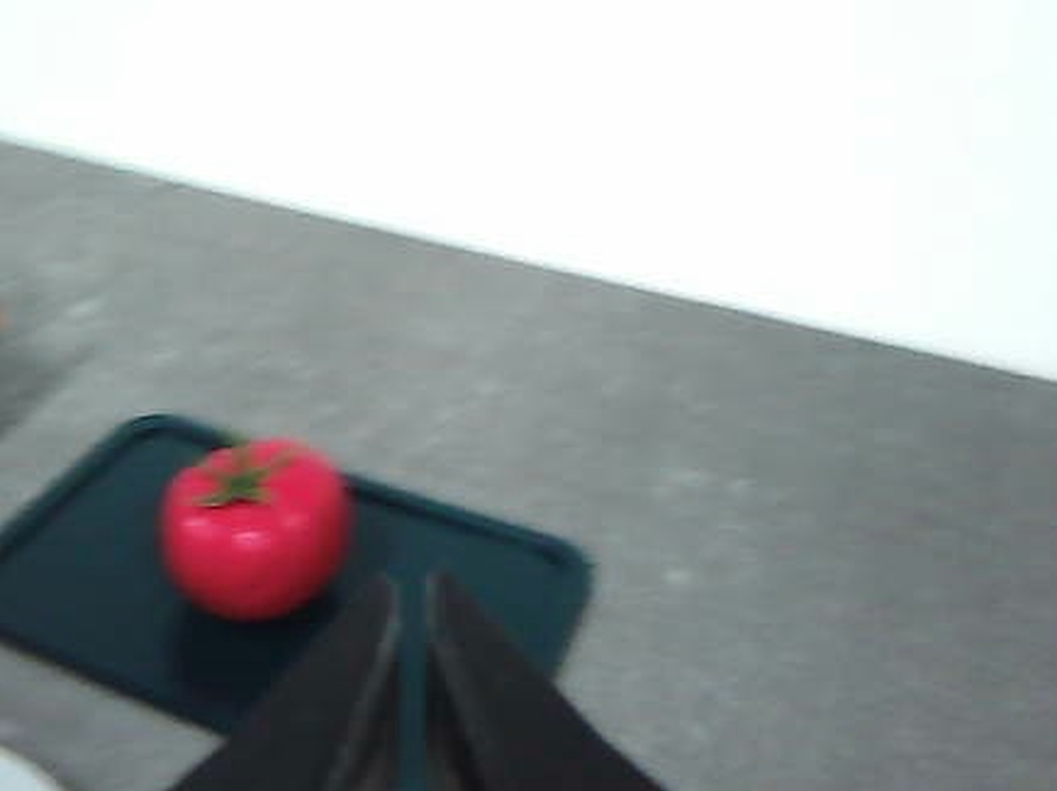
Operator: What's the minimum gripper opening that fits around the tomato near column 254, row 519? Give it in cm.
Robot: 7.9 centimeters
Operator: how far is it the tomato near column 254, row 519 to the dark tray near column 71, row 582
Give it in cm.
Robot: 10.9 centimeters
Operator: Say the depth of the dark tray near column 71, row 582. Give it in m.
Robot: 0.506 meters
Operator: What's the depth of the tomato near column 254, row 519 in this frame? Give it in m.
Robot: 0.457 meters
